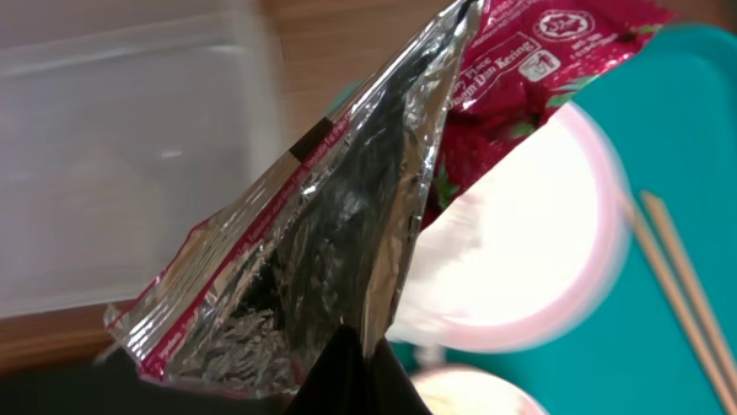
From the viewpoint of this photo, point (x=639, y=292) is 28 centimeters away.
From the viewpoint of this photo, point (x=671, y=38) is 28 centimeters away.
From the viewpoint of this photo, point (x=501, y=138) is 12 centimeters away.
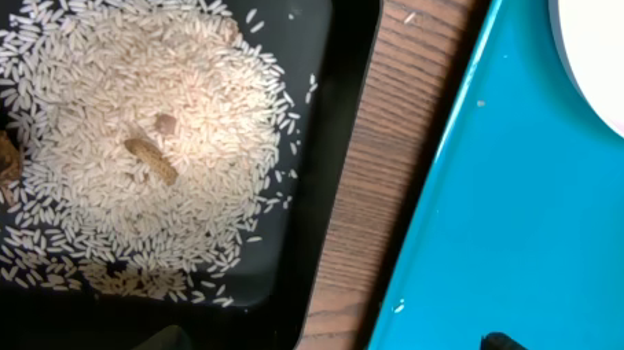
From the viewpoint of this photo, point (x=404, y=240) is 23 centimeters away.
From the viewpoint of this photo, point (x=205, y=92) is 20 centimeters away.
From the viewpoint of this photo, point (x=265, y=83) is 20 centimeters away.
